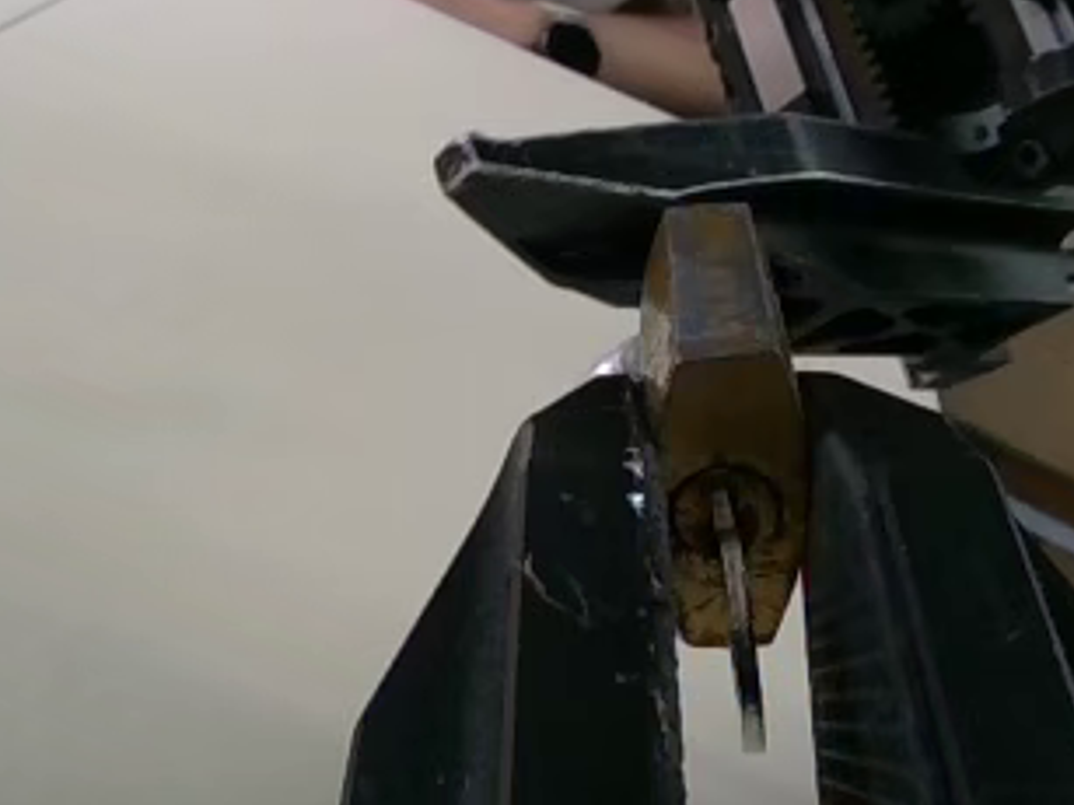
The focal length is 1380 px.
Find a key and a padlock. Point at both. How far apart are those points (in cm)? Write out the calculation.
Key: at (736, 610), depth ≈ 9.3 cm
Padlock: at (722, 407), depth ≈ 9.4 cm
Offset across the image ≈ 1.4 cm
Depth offset = 9.4 - 9.3 = 0.1 cm
Distance = sqrt(offset across the image^2 + depth offset^2) = sqrt(1.4^2 + 0.1^2) = 1.4 cm
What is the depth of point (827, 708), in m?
0.078
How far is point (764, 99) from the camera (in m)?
0.168
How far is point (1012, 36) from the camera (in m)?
0.143
